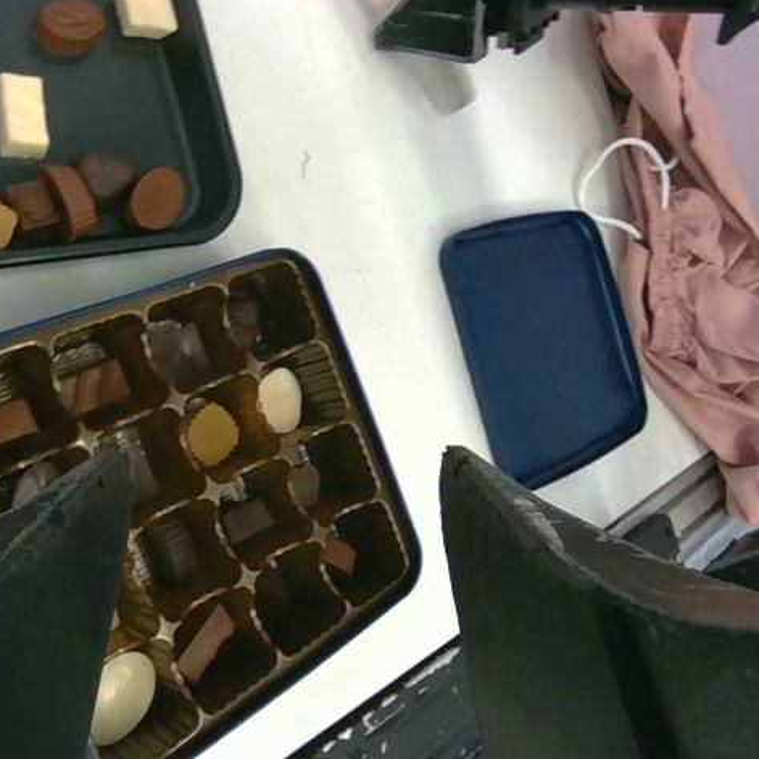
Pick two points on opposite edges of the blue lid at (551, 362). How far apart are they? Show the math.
Actual span ≈ 19.3 cm
Edges: (512, 218), (580, 466)
Span in the image = √((580 − 512)² + (466 − 218)²) = 257 px
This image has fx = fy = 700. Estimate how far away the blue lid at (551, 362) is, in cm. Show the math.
Distance from the camera = focal length × actual span ÷ span in the image = 700 × 19.3 ÷ 257 = 52.6 cm
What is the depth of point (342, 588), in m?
0.355
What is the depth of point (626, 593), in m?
0.072
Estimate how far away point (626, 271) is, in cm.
57.8
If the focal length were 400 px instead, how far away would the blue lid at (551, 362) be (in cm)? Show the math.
Distance from the camera = focal length × actual span ÷ span in the image = 400 × 19.3 ÷ 257 = 30.0 cm
